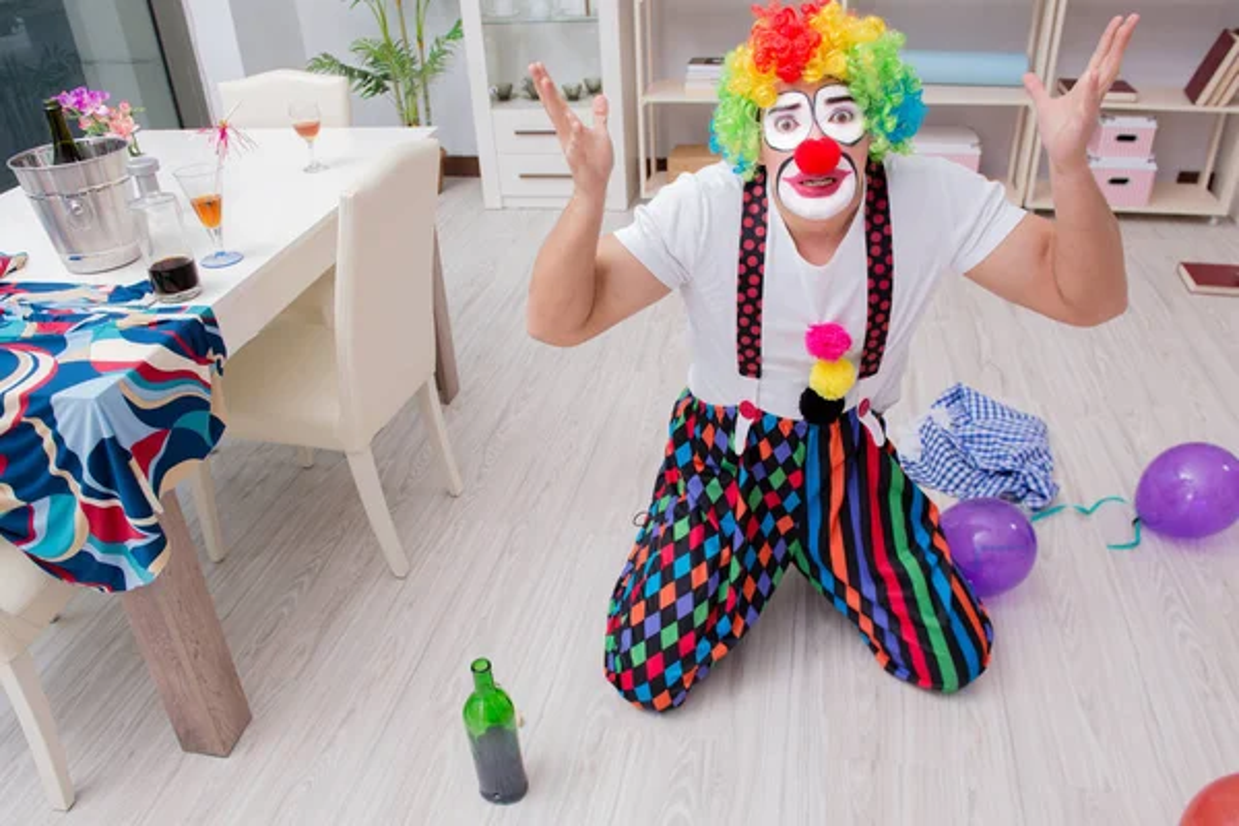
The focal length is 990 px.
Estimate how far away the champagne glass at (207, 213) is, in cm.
163.5
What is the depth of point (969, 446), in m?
2.100
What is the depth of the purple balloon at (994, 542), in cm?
169.1
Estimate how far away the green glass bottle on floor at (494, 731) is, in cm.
139.6
